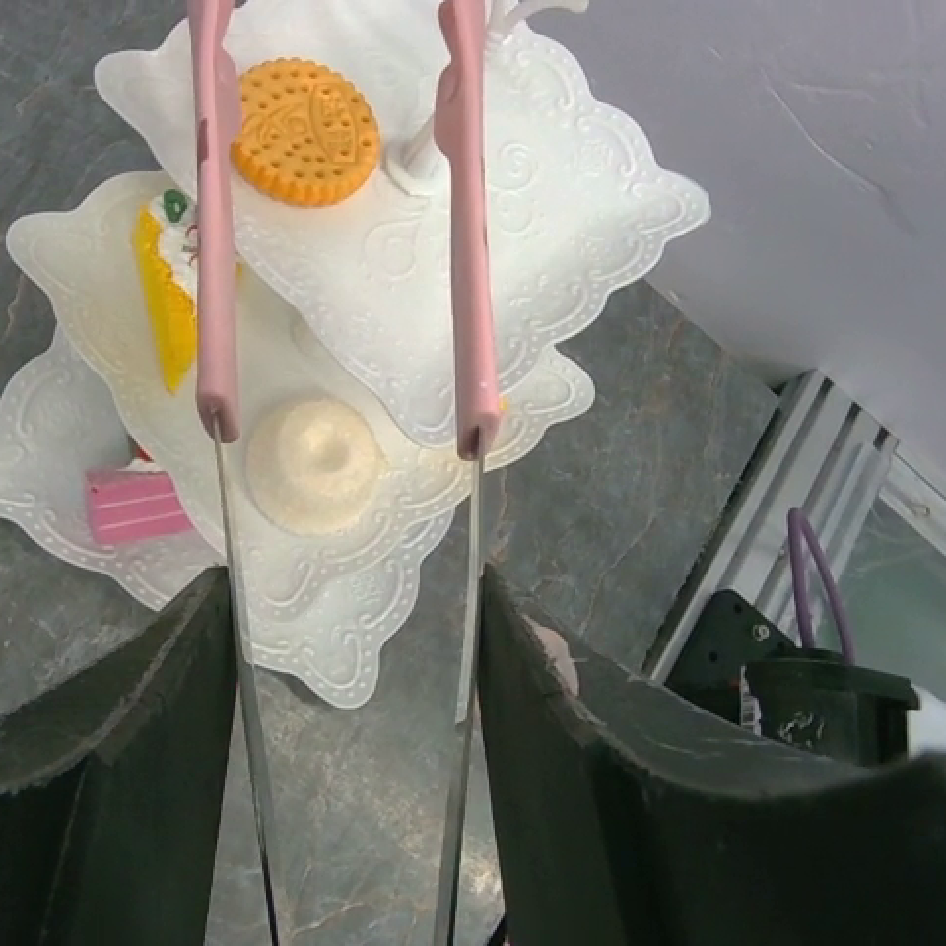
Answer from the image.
(1) Would a gripper nudging the orange biscuit straight to the image's closest side edge push it right or left?
Solution: left
(2) Moving the orange biscuit away from the photo's centre by pushing: which side is the pusher on, left or right?
Solution: right
